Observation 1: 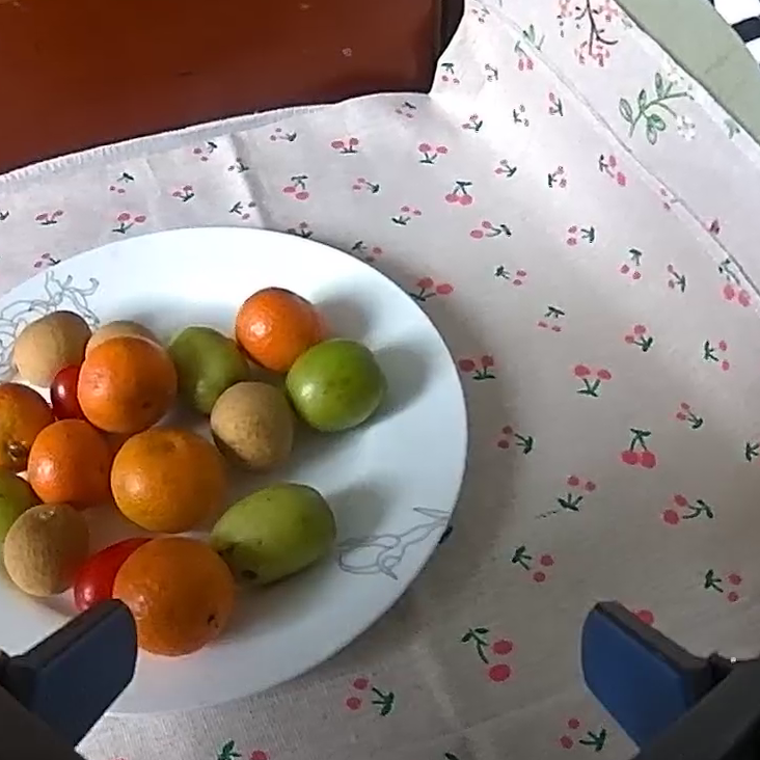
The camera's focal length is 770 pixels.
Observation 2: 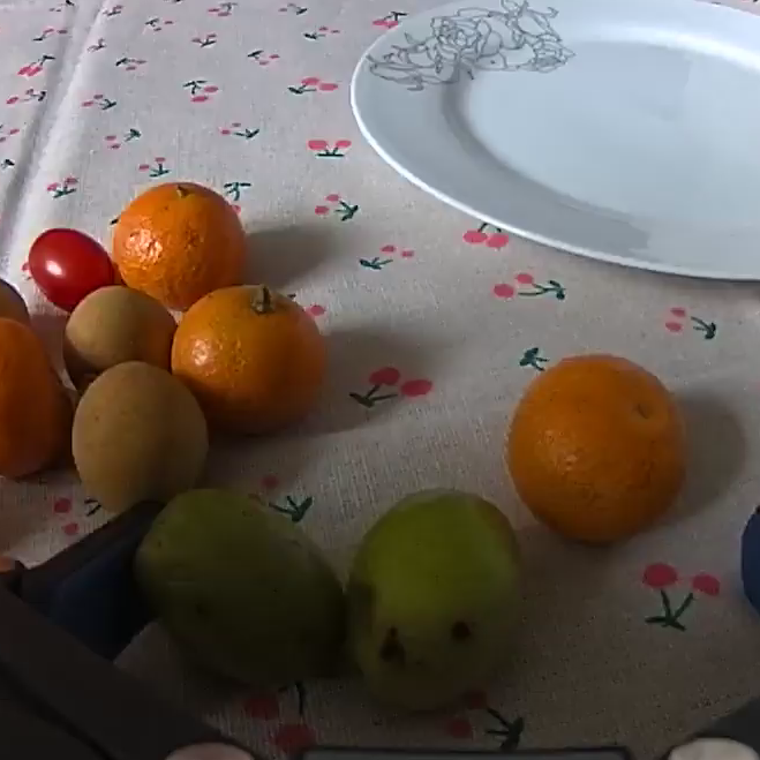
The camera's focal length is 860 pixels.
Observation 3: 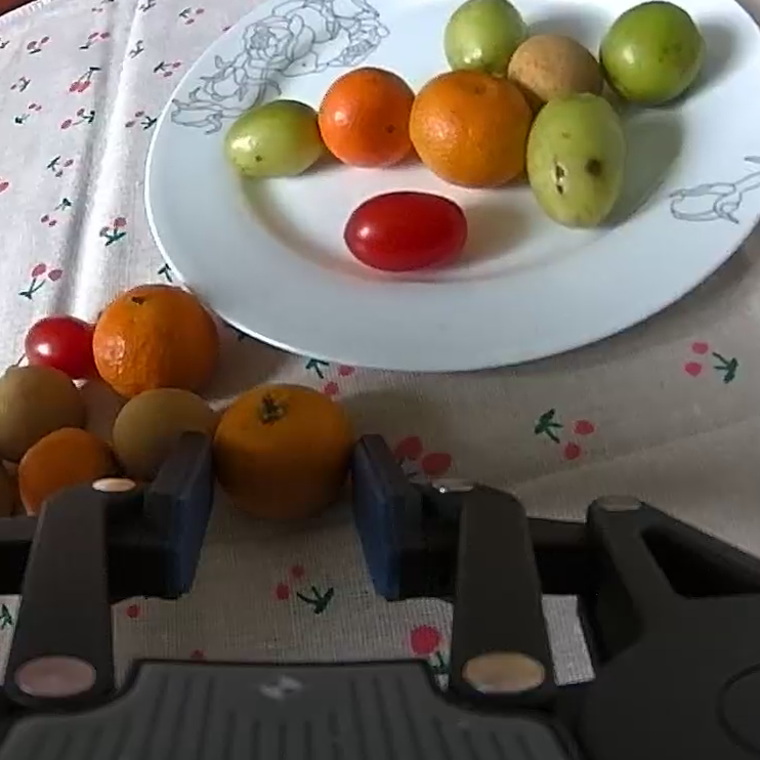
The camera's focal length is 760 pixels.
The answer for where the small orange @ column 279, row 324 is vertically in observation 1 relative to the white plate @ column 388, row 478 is up.
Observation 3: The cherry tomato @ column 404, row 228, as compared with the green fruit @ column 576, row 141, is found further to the left in the image.
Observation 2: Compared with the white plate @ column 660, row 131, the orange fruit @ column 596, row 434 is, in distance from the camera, closer.
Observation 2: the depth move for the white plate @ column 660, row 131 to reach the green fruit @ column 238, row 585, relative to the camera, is closer
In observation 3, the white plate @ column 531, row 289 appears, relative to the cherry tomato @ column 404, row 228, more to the right.
